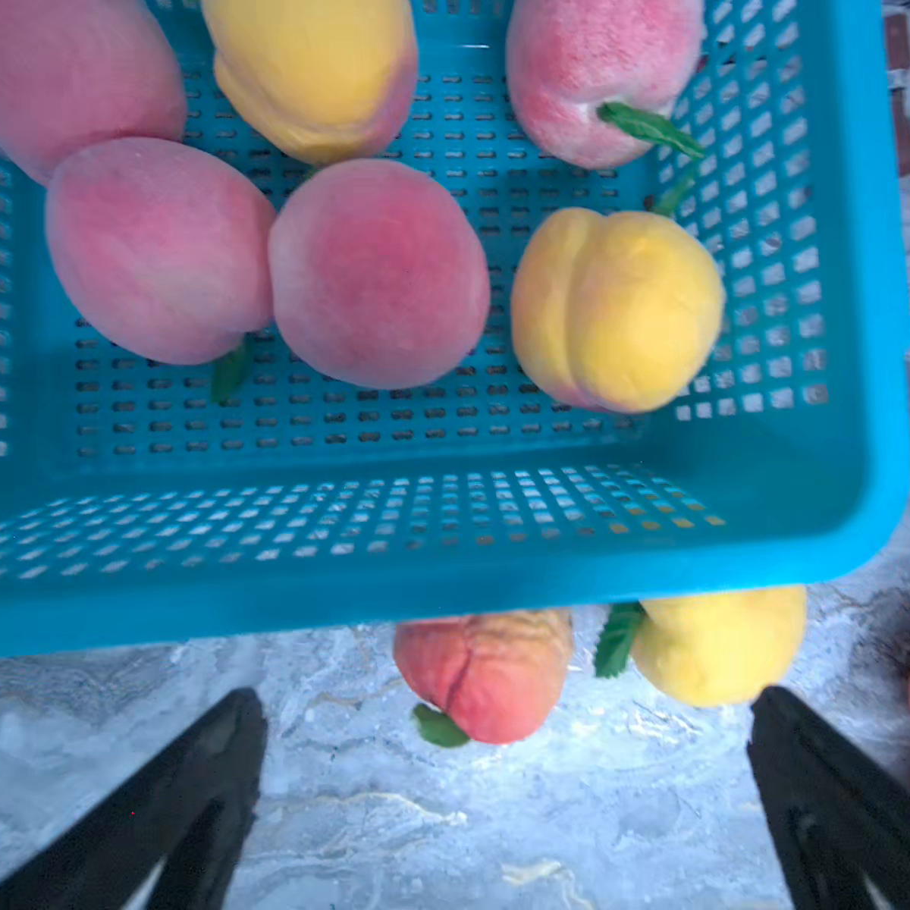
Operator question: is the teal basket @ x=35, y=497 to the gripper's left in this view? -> Yes.
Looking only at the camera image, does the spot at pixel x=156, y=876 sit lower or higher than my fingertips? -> Lower.
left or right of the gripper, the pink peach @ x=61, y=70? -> Left.
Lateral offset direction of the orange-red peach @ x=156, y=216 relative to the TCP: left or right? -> Left.
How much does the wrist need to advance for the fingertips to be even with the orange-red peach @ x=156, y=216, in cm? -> 10.9 cm.
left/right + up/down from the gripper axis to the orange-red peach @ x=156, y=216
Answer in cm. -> Left: 11.1 cm, up: 7.2 cm.
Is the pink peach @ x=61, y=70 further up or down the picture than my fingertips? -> Up.
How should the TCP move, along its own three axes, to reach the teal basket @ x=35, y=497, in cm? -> Left: 19.5 cm, down: 2.9 cm, forward: 11.2 cm.
